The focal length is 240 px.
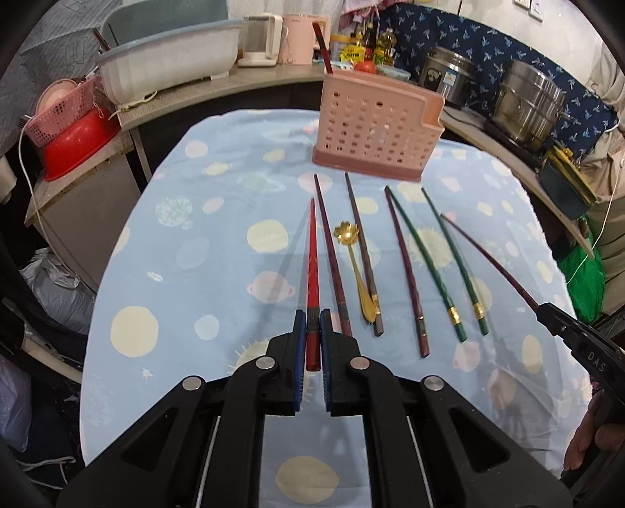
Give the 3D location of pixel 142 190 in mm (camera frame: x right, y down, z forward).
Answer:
(-467, -173, 523)

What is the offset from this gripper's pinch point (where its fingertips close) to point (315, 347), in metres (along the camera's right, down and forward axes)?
(0.001, 0.007, -0.030)

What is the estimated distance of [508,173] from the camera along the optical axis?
432 millimetres

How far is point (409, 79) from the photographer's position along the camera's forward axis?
1.053m

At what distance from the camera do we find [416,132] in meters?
0.290

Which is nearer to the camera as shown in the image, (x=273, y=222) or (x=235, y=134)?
(x=273, y=222)

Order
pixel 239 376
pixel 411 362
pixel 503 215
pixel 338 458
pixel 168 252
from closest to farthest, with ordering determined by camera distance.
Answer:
pixel 239 376 → pixel 338 458 → pixel 411 362 → pixel 168 252 → pixel 503 215

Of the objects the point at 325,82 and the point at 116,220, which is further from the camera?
the point at 116,220

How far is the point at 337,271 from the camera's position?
24.2 centimetres

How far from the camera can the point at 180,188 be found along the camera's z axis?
0.295 m

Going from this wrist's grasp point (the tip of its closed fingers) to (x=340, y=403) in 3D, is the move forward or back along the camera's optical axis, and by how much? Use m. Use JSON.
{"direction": "back", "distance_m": 0.072}

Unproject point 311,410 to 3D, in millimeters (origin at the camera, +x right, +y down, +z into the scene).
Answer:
(-1, 123, 161)

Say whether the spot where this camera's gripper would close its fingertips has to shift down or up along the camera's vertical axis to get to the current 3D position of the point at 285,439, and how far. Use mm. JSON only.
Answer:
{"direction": "down", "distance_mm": 108}

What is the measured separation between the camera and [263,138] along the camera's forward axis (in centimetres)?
37.4

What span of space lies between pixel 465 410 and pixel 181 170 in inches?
16.02

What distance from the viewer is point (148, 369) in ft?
0.516

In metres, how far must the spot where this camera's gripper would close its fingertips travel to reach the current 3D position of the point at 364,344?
0.096

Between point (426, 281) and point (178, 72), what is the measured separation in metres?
0.696

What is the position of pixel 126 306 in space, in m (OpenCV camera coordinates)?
(-0.188, 0.053, 0.185)

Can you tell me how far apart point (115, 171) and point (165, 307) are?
47.1 cm

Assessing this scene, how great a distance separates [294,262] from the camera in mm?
246

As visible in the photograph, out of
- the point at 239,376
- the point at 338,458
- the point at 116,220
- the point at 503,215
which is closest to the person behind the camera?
the point at 239,376

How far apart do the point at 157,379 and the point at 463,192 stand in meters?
0.500

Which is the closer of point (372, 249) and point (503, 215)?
point (372, 249)

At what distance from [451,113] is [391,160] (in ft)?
2.257

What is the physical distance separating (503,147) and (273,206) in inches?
34.52

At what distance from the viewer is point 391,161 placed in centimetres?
33.8
